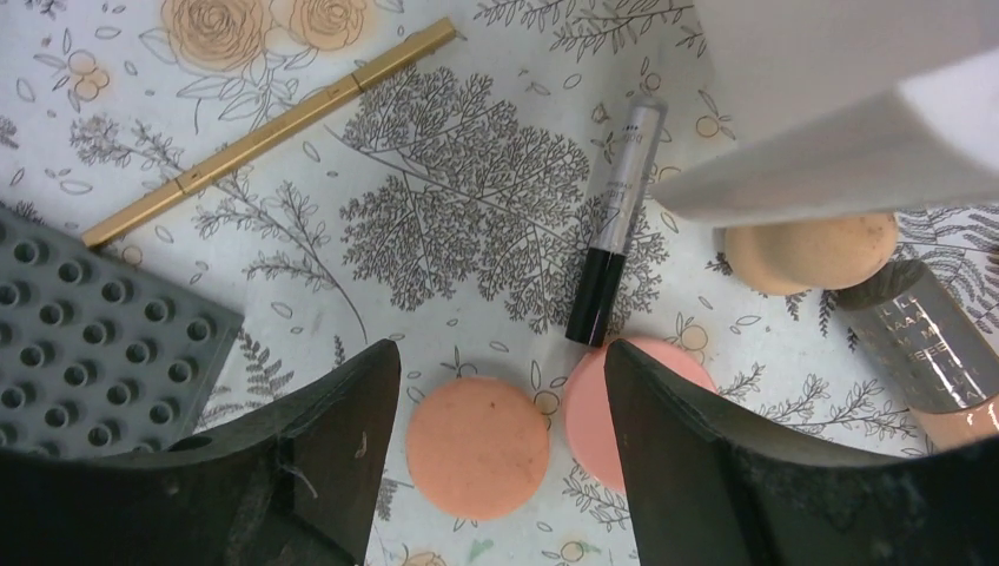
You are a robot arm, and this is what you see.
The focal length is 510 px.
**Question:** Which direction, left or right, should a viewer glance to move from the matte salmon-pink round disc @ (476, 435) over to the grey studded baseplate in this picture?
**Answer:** Left

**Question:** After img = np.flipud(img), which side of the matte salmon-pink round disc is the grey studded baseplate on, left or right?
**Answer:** Left

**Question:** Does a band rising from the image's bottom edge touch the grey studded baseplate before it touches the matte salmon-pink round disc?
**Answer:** No

